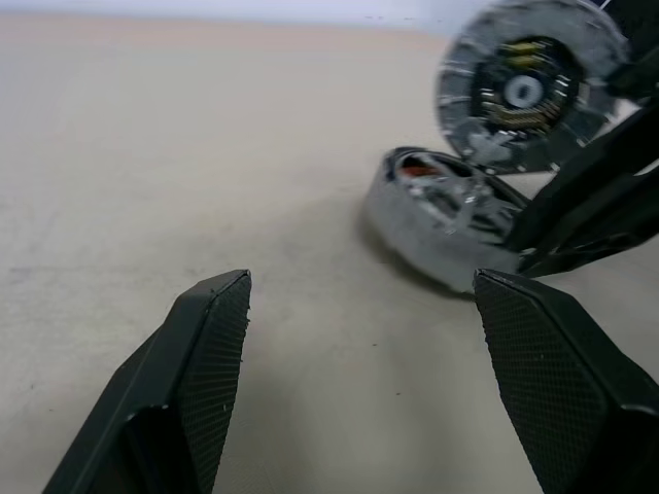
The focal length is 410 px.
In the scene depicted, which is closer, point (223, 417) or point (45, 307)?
point (223, 417)

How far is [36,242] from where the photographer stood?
183 millimetres

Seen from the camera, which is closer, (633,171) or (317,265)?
(633,171)

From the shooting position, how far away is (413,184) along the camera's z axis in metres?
0.18

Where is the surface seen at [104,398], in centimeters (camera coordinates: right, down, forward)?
(-3.4, 2.3, 6.1)

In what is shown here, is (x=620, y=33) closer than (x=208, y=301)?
No

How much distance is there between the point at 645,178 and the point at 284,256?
0.14 m

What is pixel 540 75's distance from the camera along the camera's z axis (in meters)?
0.16

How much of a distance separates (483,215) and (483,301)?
0.09 meters

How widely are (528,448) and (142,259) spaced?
0.541ft

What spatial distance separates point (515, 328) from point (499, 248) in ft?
0.29

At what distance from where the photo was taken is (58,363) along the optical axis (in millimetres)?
135

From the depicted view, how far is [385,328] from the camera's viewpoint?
0.17 meters

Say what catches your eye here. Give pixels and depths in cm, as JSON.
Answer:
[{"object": "housing", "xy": [432, 242], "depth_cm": 17.2}]

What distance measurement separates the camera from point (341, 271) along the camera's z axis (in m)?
0.19

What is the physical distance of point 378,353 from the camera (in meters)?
0.16

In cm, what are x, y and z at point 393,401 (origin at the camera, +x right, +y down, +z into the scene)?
(2.2, 5.2, 13.9)

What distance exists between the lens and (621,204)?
0.14m
